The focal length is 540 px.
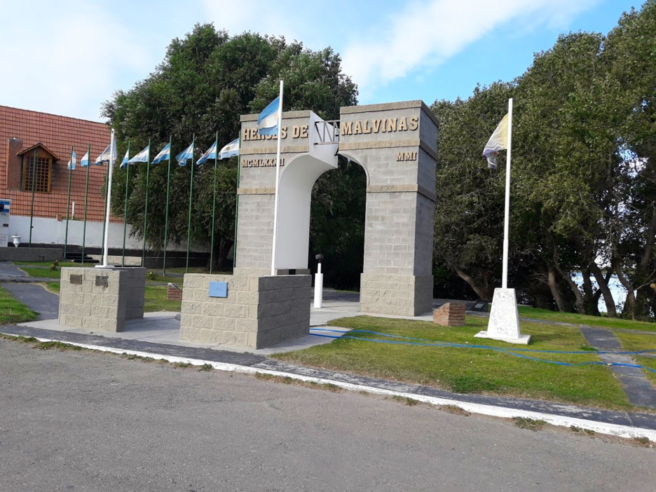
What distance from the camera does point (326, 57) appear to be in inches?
1185

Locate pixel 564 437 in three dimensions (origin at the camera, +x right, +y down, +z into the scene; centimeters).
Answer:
(251, 203, 574)

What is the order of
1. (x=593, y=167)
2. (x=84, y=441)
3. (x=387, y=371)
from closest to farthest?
1. (x=84, y=441)
2. (x=387, y=371)
3. (x=593, y=167)

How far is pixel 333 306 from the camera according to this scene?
18.8m

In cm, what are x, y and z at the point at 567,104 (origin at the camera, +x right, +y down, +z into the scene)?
(954, -563, 2159)

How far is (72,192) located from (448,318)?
89.6ft

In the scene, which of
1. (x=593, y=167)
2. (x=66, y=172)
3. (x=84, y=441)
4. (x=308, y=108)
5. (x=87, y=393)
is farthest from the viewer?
(x=66, y=172)

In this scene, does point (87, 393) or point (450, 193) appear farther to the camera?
point (450, 193)

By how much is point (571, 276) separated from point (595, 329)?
16159mm

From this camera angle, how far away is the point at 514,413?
635cm

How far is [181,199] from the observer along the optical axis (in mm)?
30239

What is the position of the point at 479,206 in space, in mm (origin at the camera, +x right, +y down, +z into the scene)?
(7886, -2058, 28151)

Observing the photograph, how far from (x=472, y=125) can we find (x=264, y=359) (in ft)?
75.6

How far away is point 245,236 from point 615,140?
14467mm

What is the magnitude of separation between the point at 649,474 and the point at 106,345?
818 cm

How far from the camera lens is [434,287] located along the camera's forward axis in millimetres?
39073

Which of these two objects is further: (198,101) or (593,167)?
(198,101)

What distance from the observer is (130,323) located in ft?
39.7

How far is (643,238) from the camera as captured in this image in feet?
84.6

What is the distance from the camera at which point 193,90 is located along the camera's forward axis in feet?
99.6

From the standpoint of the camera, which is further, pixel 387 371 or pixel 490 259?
pixel 490 259

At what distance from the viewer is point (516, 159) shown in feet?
80.6

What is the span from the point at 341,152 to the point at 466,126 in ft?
42.9
